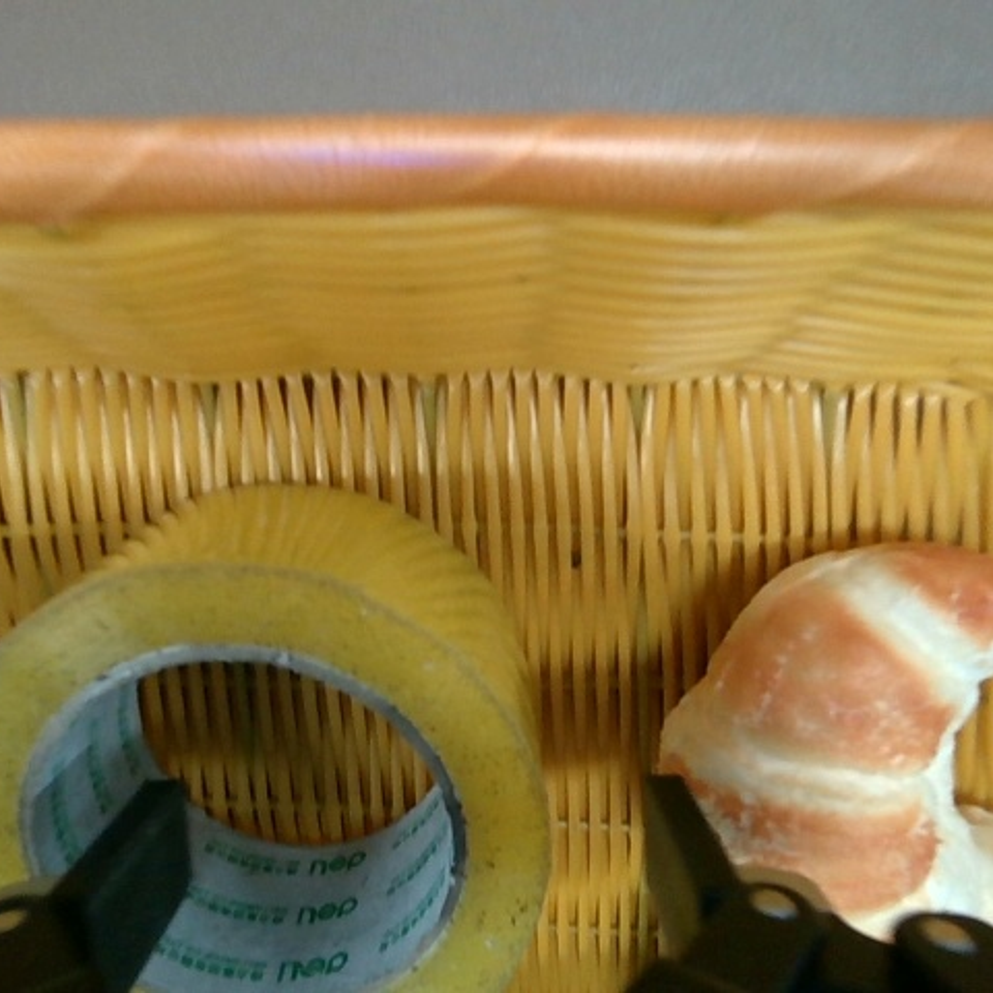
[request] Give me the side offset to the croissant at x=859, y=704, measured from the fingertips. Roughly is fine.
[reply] Right 8 cm
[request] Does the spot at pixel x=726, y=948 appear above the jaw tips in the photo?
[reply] No
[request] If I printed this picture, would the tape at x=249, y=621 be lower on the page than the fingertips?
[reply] No
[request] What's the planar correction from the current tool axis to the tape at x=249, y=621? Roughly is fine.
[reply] Left 3 cm; up 4 cm
